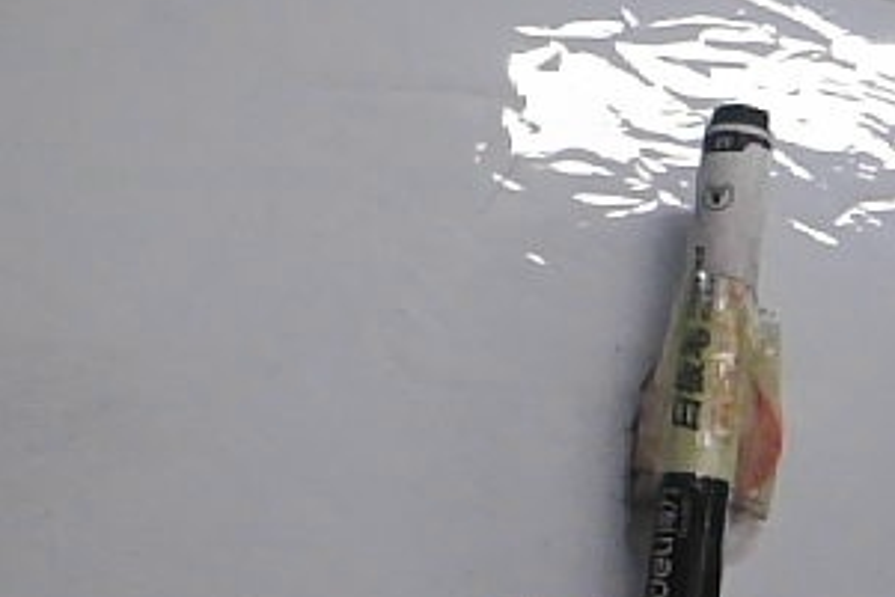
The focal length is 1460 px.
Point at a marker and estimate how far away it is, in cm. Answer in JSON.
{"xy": [709, 414], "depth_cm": 28.5}
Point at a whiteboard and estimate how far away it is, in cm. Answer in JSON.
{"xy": [147, 57], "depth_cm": 32.9}
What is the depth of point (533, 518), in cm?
30.0
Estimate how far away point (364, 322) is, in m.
0.31
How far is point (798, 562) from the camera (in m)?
0.30
